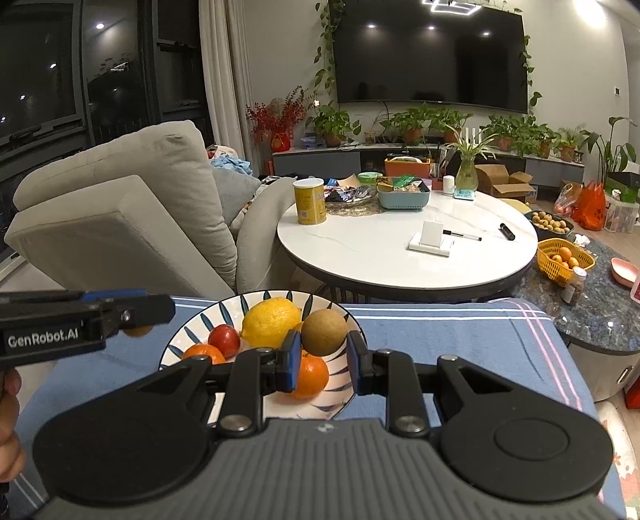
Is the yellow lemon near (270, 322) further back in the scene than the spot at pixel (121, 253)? No.
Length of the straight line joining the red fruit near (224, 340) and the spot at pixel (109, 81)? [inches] 68.2
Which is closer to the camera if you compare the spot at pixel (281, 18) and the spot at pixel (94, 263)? spot at pixel (94, 263)
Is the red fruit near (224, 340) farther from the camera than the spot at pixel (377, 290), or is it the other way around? spot at pixel (377, 290)
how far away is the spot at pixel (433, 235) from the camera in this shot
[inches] 25.3
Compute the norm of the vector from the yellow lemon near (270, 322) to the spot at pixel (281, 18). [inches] 102.7
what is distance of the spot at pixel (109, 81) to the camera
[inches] 42.1
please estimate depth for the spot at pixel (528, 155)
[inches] 74.8
